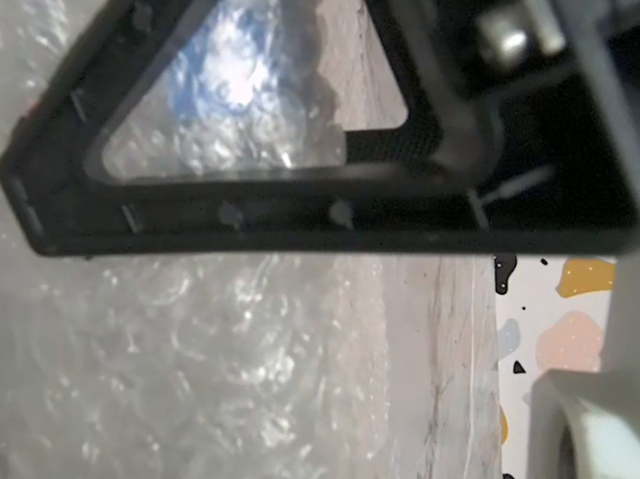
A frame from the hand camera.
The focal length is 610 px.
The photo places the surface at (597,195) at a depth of seven centimetres.
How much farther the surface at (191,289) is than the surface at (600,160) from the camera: three centimetres.
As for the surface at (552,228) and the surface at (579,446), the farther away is the surface at (579,446).
